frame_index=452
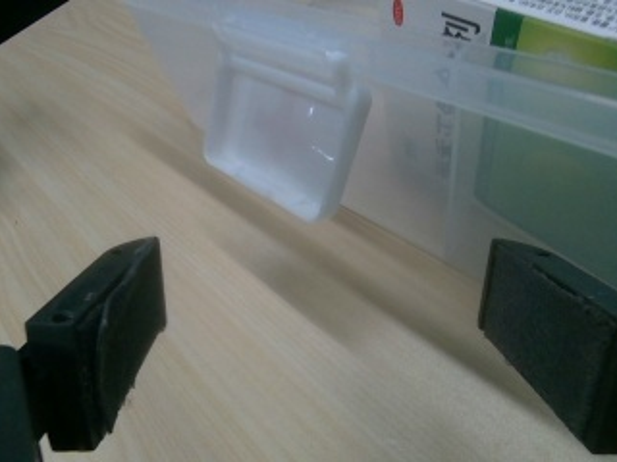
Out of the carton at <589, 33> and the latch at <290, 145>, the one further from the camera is the latch.
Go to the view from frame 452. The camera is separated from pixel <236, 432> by 17 centimetres.
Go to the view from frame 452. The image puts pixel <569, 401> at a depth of 8 centimetres.
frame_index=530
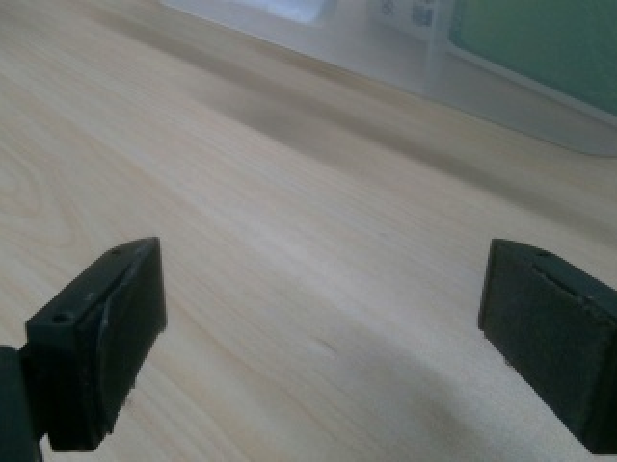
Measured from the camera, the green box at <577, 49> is 17 centimetres away.
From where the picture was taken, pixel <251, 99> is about 22 centimetres away.
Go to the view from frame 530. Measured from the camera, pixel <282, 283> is 16 centimetres away.
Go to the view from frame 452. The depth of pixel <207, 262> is 22 centimetres.
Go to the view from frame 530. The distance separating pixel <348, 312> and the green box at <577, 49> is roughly 14 centimetres.
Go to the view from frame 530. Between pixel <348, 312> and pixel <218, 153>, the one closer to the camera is pixel <348, 312>.
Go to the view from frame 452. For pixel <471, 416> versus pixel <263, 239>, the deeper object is pixel <263, 239>.
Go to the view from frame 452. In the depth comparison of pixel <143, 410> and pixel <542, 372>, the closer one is pixel <542, 372>.
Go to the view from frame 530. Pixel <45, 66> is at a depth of 26 centimetres.
